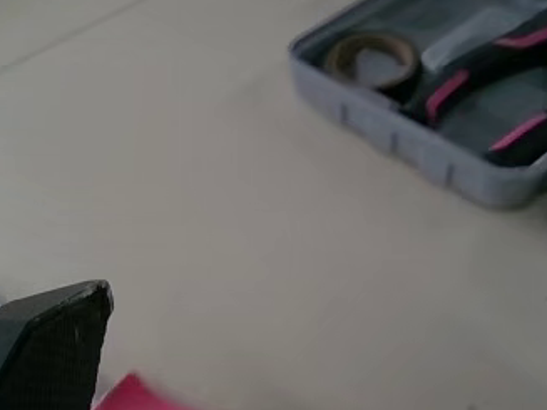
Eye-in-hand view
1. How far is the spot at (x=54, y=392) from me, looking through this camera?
0.078 m
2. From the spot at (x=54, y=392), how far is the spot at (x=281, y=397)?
0.117 m
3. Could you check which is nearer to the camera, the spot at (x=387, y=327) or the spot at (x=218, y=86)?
the spot at (x=387, y=327)
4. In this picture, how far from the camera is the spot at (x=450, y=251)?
0.220 m
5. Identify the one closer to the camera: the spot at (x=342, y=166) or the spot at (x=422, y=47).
the spot at (x=342, y=166)
